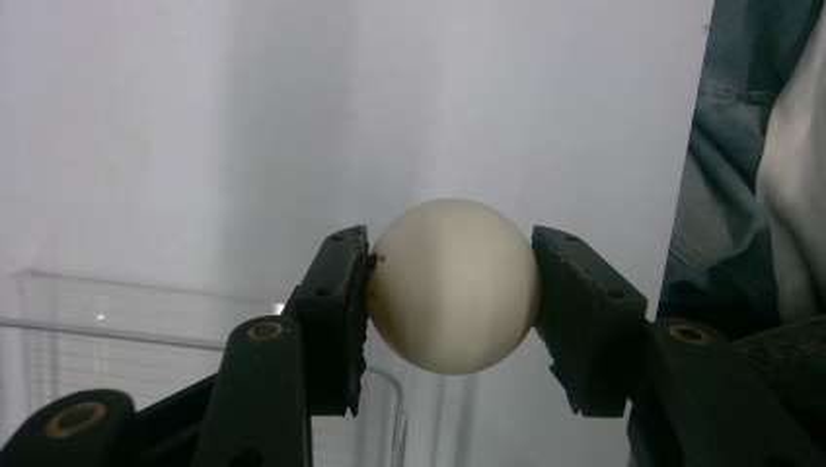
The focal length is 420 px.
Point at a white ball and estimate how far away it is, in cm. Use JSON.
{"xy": [454, 277], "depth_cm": 7.6}
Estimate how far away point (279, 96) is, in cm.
23.2
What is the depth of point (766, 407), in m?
0.050
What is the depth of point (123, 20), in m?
0.235
